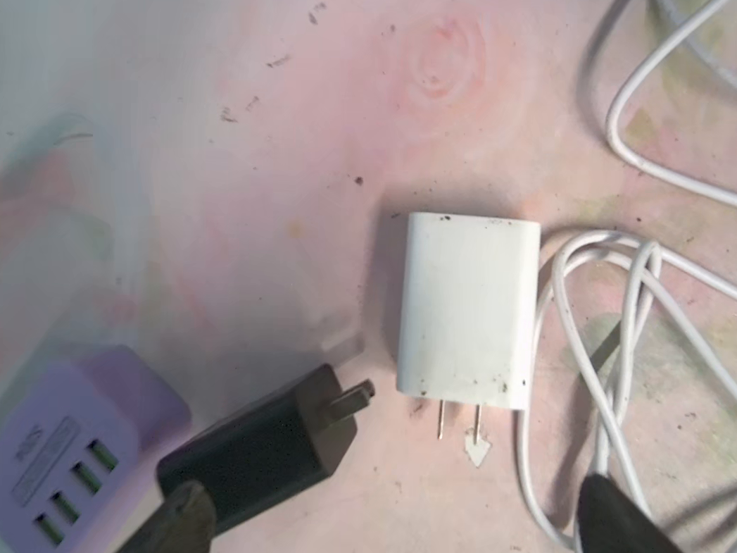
<question>If the end effector travels 82 mm straight along where it's pointed, does it stop short of the black plug? (yes/no)</question>
<answer>no</answer>
<question>how far r the fingers from the white charger</question>
<answer>70 mm</answer>
<question>Tell me the sideways offset of the black plug relative to the end effector.</question>
<answer>41 mm left</answer>
